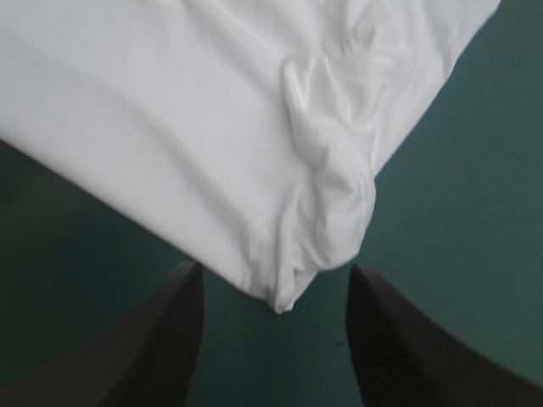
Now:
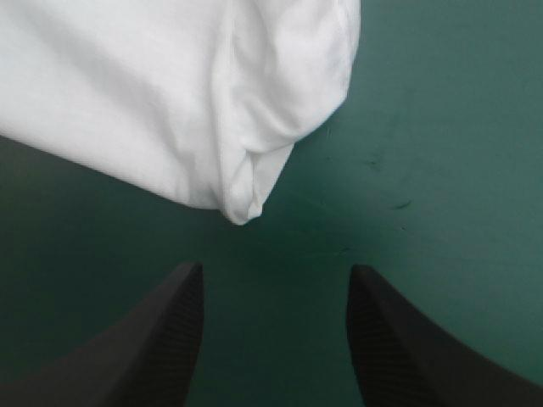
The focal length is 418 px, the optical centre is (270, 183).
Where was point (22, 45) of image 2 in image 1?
[171, 172]
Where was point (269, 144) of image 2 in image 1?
[307, 269]
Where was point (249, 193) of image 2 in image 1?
[290, 295]
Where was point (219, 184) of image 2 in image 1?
[271, 286]
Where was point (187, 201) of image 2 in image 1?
[247, 290]
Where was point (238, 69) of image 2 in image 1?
[298, 220]
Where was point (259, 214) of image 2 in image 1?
[290, 309]
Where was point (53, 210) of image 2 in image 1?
[158, 277]
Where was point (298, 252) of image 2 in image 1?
[308, 342]
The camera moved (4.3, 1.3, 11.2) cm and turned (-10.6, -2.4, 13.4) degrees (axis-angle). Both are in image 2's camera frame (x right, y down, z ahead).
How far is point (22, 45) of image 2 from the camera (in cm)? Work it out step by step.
Match in image 1: (171, 172)
Lens distortion: small
With the camera's turn undone = (171, 172) rotated by (10.6, 2.4, -13.4) degrees = (179, 116)
Disparity in x = 179 − 22 = 157 px
Pixels from centre = 179 − 270 = -91 px
Depth = (focal length × move right − pixels from centre × move ahead) / disparity = (418 × 4.3 − (-91) × 11.2) / 157 = (1797.4 − (-1019.2)) / 157 = 2816.6 / 157 = 17.9 cm
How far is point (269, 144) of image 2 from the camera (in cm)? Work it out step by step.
Match in image 1: (307, 269)
Lens distortion: small
With the camera's turn undone = (307, 269) rotated by (10.6, 2.4, -13.4) degrees = (334, 179)
Disparity in x = 334 − 269 = 65 px
Pixels from centre = 334 − 270 = 64 px
Depth = (focal length × move right − pixels from centre × move ahead) / disparity = (418 × 4.3 − 64 × 11.2) / 65 = (1797.4 − 716.8) / 65 = 1080.6 / 65 = 16.6 cm
